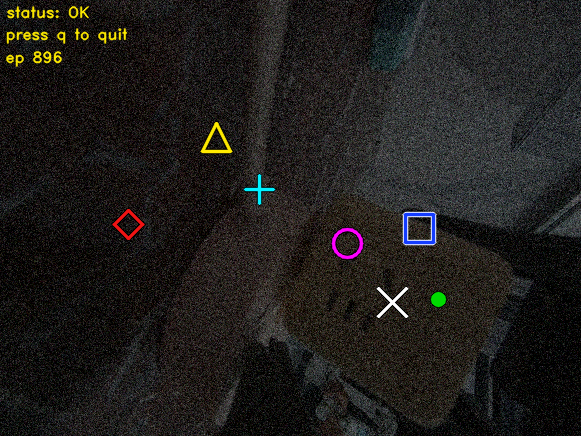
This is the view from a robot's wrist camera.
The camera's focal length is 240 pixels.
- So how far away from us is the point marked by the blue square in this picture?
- 3 inches.
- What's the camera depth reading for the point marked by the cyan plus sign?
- 3 inches.
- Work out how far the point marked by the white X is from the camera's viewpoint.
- 3 inches.
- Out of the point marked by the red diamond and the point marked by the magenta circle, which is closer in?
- The point marked by the red diamond.
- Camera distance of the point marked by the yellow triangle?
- 3 inches.
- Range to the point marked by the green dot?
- 3 inches.
